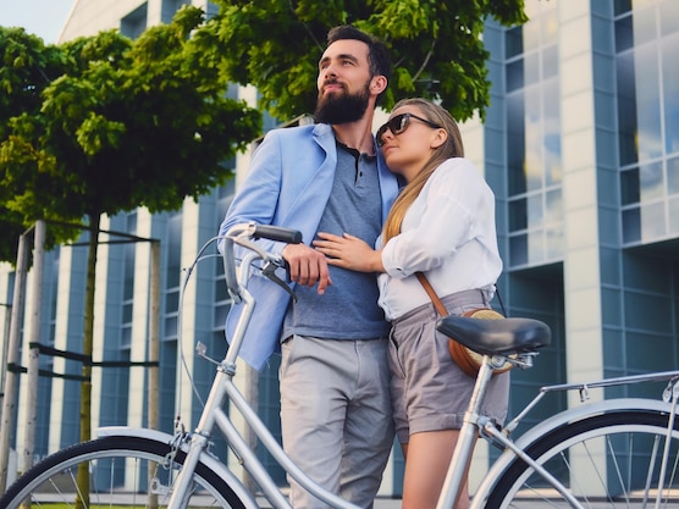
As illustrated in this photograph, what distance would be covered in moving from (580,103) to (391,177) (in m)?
17.4

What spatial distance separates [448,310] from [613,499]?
0.69 meters

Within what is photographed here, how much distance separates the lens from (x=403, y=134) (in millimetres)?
3314

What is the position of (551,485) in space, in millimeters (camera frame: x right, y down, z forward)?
(562, 612, 2699)

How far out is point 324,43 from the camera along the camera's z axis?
25.1ft

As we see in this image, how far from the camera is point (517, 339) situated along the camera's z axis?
2.63 meters

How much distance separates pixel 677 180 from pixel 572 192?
199cm

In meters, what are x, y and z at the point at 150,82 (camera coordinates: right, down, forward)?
(-1.71, -1.56, 9.21)

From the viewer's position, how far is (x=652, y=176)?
63.3 ft

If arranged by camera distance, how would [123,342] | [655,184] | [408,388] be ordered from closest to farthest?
[408,388]
[655,184]
[123,342]

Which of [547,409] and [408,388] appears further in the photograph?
[547,409]

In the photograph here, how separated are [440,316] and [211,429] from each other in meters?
0.73

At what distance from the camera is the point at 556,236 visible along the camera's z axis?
20542mm

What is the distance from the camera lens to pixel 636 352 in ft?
64.8

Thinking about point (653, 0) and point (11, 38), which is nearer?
point (11, 38)

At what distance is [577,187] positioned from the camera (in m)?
19.8

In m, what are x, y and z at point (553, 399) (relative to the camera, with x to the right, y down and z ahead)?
(4.35, 2.95, 20.65)

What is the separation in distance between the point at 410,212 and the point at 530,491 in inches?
35.3

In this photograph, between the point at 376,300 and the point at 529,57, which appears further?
the point at 529,57

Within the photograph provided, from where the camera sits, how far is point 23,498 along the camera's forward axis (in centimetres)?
280

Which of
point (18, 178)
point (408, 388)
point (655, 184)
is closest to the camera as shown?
point (408, 388)

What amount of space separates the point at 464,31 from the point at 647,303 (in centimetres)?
1367

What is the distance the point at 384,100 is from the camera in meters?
7.24
